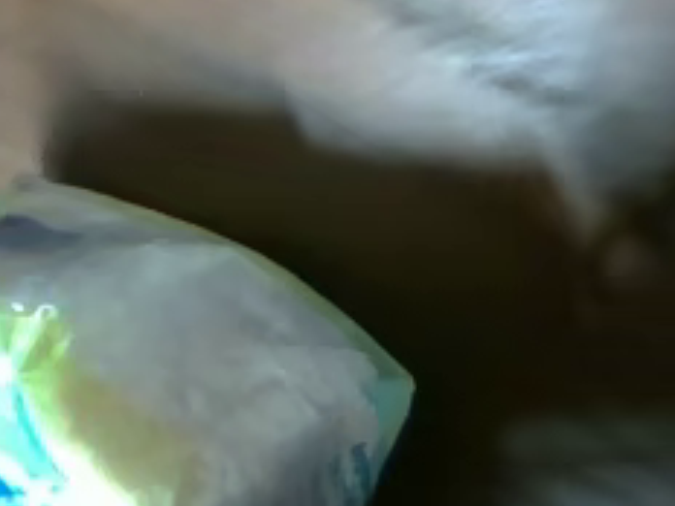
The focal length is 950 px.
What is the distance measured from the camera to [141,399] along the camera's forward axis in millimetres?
72

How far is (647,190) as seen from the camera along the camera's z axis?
0.214ft

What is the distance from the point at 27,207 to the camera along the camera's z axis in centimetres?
9.1

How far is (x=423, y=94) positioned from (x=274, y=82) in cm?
1.3

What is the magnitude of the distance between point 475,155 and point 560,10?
0.041 feet

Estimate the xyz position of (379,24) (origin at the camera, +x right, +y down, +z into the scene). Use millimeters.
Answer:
(3, -16, 69)

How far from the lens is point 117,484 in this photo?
0.228 feet

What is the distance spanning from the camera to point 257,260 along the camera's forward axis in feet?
0.276

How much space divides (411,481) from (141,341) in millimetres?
31

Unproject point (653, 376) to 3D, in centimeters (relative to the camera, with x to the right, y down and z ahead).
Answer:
(2.2, 0.9, 7.2)

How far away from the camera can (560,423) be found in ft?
0.258

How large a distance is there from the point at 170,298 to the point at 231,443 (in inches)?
0.58

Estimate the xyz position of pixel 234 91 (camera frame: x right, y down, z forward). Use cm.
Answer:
(-0.9, -1.4, 7.9)

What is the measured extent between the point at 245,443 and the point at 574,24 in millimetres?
37

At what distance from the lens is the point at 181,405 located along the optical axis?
0.238 ft

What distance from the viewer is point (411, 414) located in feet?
0.286

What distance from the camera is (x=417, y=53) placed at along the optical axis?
69mm

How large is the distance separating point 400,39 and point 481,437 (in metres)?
0.035
